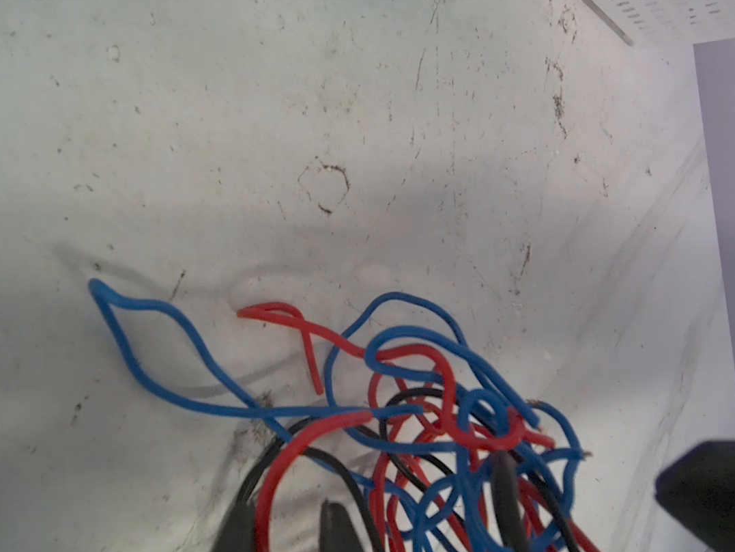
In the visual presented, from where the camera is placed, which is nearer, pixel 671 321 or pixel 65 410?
pixel 65 410

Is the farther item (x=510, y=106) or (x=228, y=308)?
(x=510, y=106)

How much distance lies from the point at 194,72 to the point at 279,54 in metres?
0.04

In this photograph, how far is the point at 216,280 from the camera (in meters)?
0.14

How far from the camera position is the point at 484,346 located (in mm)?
242

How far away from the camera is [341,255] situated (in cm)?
18.0

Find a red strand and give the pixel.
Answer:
(265, 505)

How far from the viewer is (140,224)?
125mm

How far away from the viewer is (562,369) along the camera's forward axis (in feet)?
0.97

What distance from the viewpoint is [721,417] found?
515 millimetres

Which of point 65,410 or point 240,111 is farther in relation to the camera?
point 240,111

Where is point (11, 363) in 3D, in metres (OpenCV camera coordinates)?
(-0.087, 0.020, 0.100)

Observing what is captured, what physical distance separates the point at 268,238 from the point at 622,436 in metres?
0.30

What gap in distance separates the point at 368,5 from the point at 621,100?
28.6 cm

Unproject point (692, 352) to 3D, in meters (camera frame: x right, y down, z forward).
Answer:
(0.286, 0.064, 0.471)

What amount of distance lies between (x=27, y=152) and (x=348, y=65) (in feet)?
0.42

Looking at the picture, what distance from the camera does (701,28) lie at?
382 millimetres

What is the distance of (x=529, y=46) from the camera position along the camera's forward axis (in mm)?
305
